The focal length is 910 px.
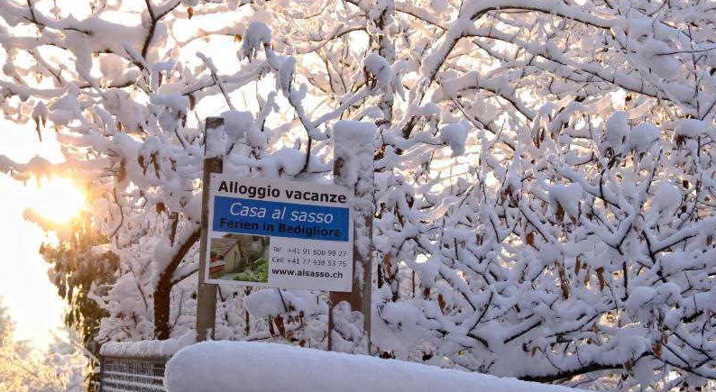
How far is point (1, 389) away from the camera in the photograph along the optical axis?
2910 centimetres

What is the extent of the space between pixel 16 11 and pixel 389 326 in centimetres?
327

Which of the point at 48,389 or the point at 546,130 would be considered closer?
the point at 546,130

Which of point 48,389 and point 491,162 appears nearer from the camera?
point 491,162

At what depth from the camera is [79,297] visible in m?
12.8

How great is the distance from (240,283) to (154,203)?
5.23 ft

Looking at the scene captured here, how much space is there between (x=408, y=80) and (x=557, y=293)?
3407mm

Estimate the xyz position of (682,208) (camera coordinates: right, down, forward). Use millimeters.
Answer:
(2501, 97, 7068)

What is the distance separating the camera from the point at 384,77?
555 centimetres

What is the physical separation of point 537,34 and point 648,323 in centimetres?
390

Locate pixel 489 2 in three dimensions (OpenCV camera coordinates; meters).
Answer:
(1.08, -1.60, 7.54)

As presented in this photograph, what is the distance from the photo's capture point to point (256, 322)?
853 centimetres

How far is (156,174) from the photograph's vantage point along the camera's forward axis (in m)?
5.46

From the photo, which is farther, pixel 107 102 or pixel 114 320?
pixel 114 320

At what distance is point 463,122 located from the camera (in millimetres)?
8216

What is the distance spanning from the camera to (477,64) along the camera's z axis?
10.1m

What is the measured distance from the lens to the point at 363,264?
528 centimetres

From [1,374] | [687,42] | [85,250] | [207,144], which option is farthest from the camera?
[1,374]

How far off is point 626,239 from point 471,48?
3.64 metres

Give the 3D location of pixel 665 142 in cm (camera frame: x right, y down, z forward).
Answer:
(244, -42, 729)

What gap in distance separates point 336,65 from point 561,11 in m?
3.40

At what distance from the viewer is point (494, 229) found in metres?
6.71

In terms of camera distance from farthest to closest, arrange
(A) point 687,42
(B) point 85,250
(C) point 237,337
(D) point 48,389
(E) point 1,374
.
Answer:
(D) point 48,389 > (E) point 1,374 > (B) point 85,250 > (C) point 237,337 > (A) point 687,42
